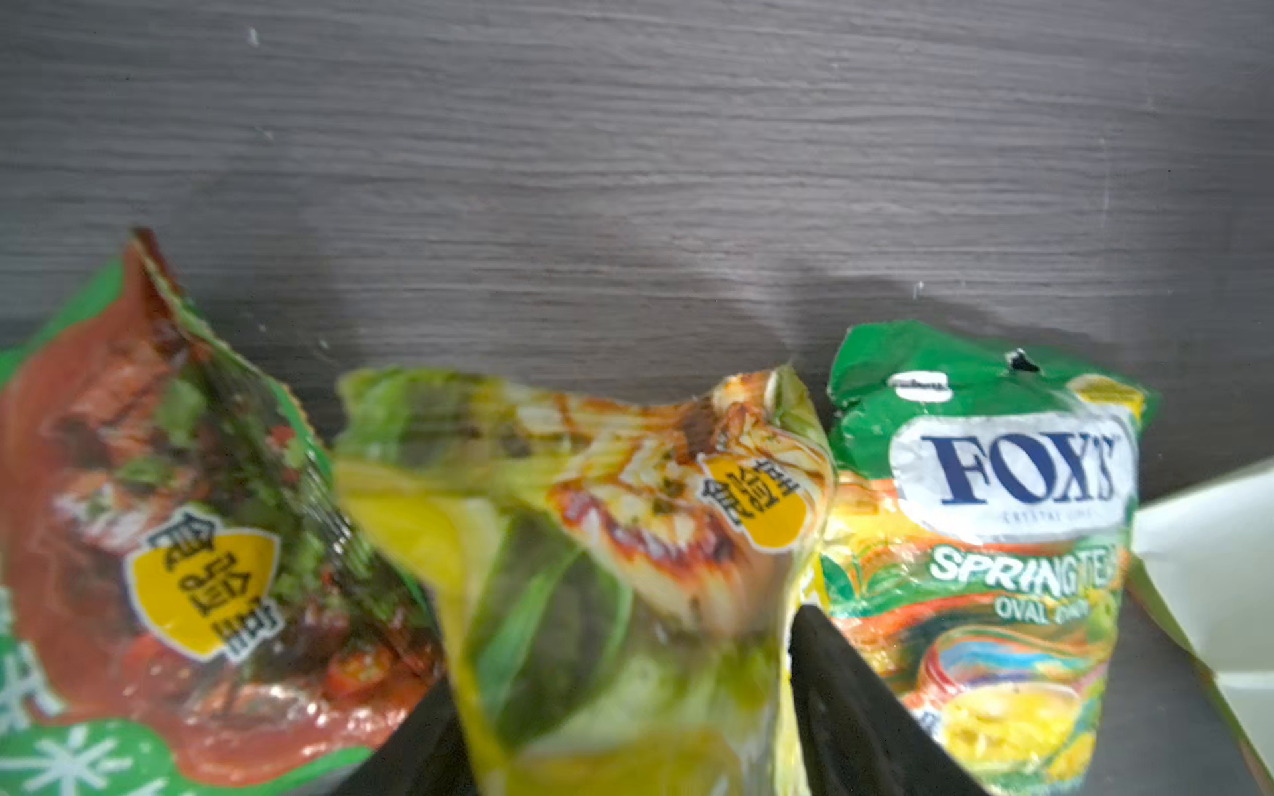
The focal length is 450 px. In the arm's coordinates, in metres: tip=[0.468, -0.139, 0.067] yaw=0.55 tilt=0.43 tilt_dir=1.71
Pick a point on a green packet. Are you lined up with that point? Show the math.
Green packet: at (219, 648)
Spot straight below the gripper: (620, 536)
Error right in the picture ≈ -0.091 m
Error up in the picture ≈ -0.004 m
Picture right, in the arm's axes = (cos(yaw), sin(yaw)) = (cos(0.55), sin(0.55)) = (0.853, 0.523)
Picture up, in the arm's axes = (-sin(yaw), cos(yaw)) = (-0.523, 0.853)
Move = error right × picture right + error up × picture up = -0.091 × (0.853, 0.523) + (-0.004) × (-0.523, 0.853) = (-0.076, -0.051) m
Goal = tip + move = (0.468, -0.139) + (-0.076, -0.051) = (0.392, -0.190) m
Length of the move = √((-0.076)² + (-0.051)²) = 0.092 m
Lined up (within 0.02 m)? 0.092 ≥ 0.02, so no
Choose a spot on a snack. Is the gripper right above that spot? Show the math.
Snack: at (966, 576)
Spot straight below the gripper: (620, 536)
Error right in the picture ≈ 0.097 m
Error up in the picture ≈ -0.005 m
Picture right, in the arm's axes = (cos(yaw), sin(yaw)) = (cos(0.55), sin(0.55)) = (0.853, 0.523)
Picture up, in the arm's axes = (-sin(yaw), cos(yaw)) = (-0.523, 0.853)
Move = error right × picture right + error up × picture up = 0.097 × (0.853, 0.523) + (-0.005) × (-0.523, 0.853) = (0.085, 0.046) m
Goal = tip + move = (0.468, -0.139) + (0.085, 0.046) = (0.553, -0.093) m
Length of the move = √(0.085² + 0.046²) = 0.097 m
Lined up (within 0.02 m)? 0.097 ≥ 0.02, so no
